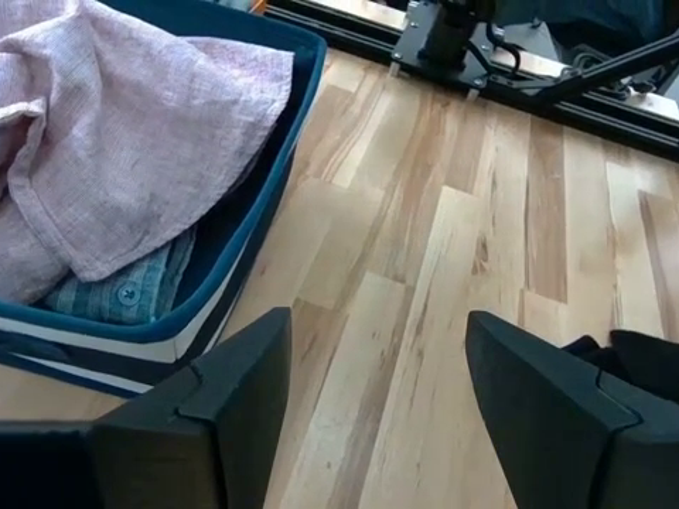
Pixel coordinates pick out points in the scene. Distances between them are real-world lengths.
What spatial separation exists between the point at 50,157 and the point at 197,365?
23.3cm

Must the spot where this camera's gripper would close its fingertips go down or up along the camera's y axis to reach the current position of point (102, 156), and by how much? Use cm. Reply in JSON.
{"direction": "up", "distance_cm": 7.8}

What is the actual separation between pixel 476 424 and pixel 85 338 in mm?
254

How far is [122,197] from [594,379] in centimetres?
26.9

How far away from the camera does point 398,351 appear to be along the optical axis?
0.345 m

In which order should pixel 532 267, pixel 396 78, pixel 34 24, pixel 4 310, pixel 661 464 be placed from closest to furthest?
pixel 661 464 < pixel 4 310 < pixel 34 24 < pixel 532 267 < pixel 396 78

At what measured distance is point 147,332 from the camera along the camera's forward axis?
0.180m

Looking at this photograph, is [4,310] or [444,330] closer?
[4,310]

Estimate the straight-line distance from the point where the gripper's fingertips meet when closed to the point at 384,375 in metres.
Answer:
0.232

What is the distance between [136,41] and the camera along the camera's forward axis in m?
0.321

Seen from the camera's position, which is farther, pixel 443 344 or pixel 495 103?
pixel 495 103

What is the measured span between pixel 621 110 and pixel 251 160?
0.540 m

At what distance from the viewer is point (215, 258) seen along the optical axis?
34.7cm

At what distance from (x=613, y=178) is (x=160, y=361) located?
1.801ft

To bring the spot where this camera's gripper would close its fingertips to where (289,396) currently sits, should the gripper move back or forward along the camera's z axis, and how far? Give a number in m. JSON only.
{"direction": "forward", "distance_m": 0.198}

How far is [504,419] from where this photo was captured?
8.6 cm

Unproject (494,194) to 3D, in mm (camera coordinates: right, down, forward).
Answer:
(164, -64, 486)

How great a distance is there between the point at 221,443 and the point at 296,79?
330 mm

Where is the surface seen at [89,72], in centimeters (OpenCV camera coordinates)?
(-14.7, -10.7, 26.9)

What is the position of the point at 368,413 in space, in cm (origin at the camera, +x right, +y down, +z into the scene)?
(2.0, 10.8, 31.0)

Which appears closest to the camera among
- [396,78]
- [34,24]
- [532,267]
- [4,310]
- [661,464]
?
[661,464]

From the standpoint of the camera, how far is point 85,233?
0.832 ft

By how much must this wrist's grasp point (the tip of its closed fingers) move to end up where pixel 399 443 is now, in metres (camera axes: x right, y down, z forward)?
(0.030, 0.105, 0.192)

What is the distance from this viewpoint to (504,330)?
9.2cm

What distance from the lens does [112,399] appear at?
0.285 m

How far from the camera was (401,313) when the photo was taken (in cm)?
36.8

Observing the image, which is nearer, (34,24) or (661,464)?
(661,464)
